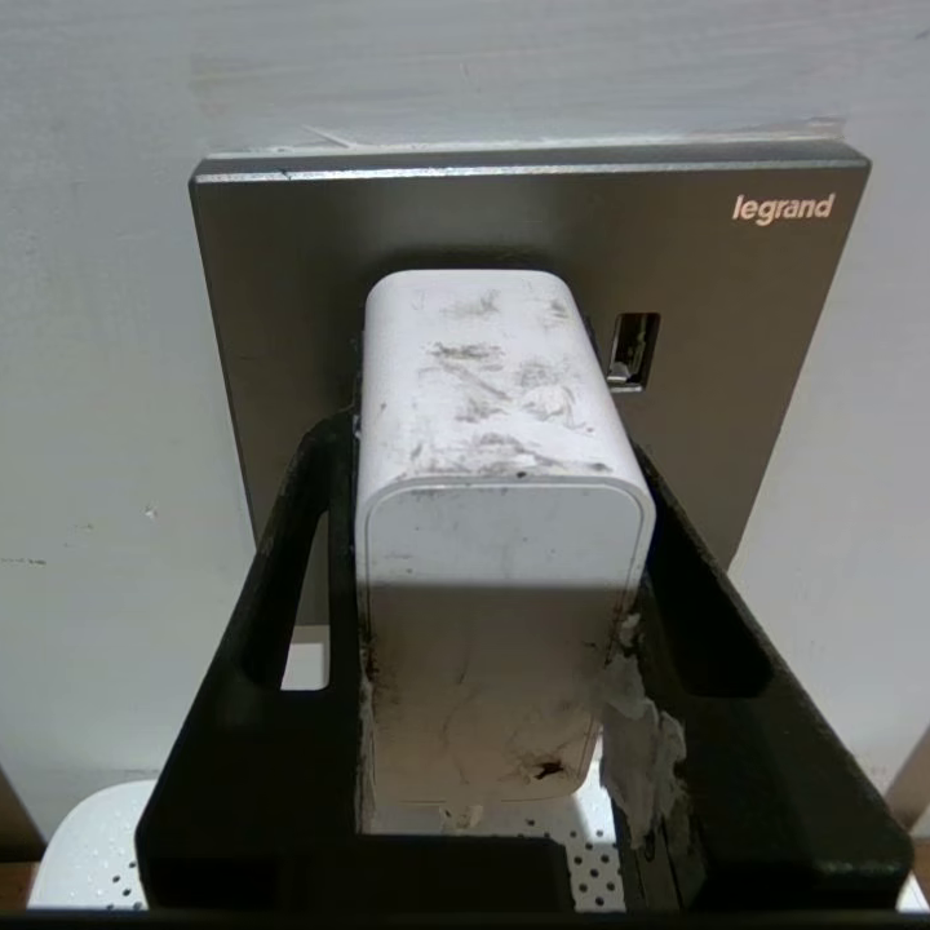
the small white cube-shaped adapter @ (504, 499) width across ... 0.032 m
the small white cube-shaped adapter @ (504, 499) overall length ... 0.074 m
